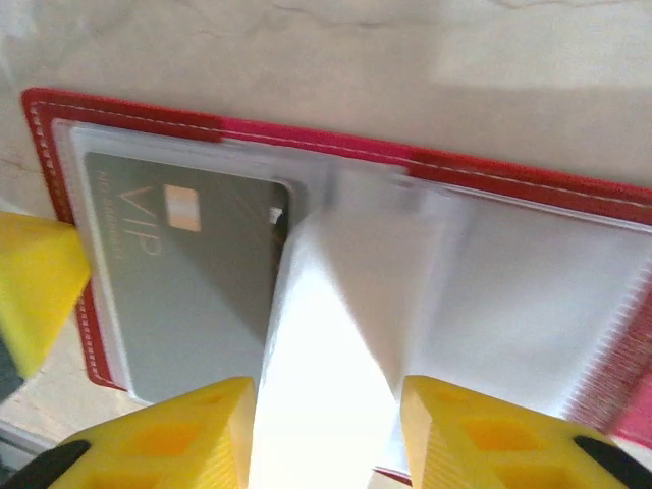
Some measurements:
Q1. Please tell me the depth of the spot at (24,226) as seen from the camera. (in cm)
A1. 10.8

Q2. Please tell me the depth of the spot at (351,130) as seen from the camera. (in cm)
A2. 8.5

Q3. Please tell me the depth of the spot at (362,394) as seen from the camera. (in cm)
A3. 10.0

